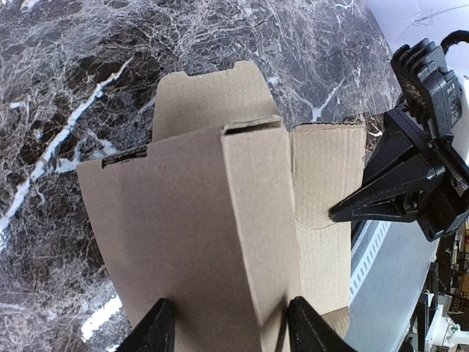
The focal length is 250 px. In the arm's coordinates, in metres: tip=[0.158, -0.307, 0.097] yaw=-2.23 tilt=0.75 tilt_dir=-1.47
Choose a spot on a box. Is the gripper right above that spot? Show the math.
Box: at (202, 223)
Spot straight below the gripper: (234, 310)
Error right in the image ≈ -0.019 m
Error up in the image ≈ 0.040 m
Image right, in the arm's axes = (cos(yaw), sin(yaw)) = (cos(-2.23), sin(-2.23)) = (-0.612, -0.790)
Image up, in the arm's axes = (-sin(yaw), cos(yaw)) = (0.790, -0.612)
Move = error right × image right + error up × image up = -0.019 × (-0.612, -0.790) + 0.040 × (0.790, -0.612) = (0.043, -0.009) m
Goal = tip + move = (0.158, -0.307) + (0.043, -0.009) = (0.201, -0.316) m
Distance to move = √(0.043² + (-0.009)²) = 0.044 m
Lined up (within 0.02 m)? 0.044 ≥ 0.02, so no
